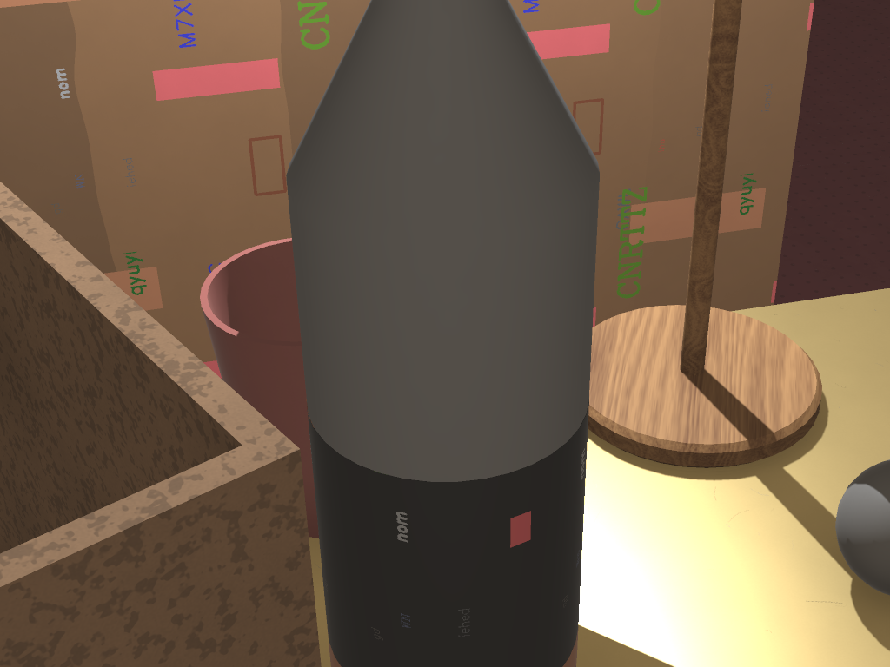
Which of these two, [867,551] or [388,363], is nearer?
[388,363]

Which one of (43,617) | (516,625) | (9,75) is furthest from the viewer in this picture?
(9,75)

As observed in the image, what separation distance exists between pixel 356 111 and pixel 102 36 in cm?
65.7

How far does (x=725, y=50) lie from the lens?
0.584 metres

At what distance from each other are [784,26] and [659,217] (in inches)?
7.18

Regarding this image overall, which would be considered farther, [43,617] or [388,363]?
[388,363]

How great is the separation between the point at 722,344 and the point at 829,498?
0.111 m

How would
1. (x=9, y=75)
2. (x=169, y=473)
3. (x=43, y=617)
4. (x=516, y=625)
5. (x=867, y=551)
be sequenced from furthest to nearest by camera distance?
1. (x=9, y=75)
2. (x=867, y=551)
3. (x=516, y=625)
4. (x=169, y=473)
5. (x=43, y=617)

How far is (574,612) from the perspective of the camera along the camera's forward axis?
0.460 m

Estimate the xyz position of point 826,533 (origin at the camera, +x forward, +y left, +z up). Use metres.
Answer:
(0.600, -0.167, -0.088)

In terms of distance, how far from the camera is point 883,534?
53.7cm

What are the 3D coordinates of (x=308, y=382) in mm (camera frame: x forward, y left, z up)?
(407, 40, -15)

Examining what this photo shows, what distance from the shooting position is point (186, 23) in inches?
37.99

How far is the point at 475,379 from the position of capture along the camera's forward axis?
373 millimetres

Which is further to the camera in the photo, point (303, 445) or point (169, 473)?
point (303, 445)

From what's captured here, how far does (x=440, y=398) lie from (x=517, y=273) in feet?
0.140

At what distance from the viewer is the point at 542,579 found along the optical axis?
0.427 m

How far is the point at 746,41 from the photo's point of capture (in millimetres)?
1074

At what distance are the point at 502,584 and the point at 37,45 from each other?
0.670 m

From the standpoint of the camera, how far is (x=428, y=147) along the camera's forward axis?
34.7 centimetres

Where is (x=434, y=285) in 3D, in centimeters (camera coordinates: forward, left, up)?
(35.6, 0.3, 1.3)

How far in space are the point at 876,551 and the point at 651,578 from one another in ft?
0.305

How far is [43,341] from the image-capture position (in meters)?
0.402
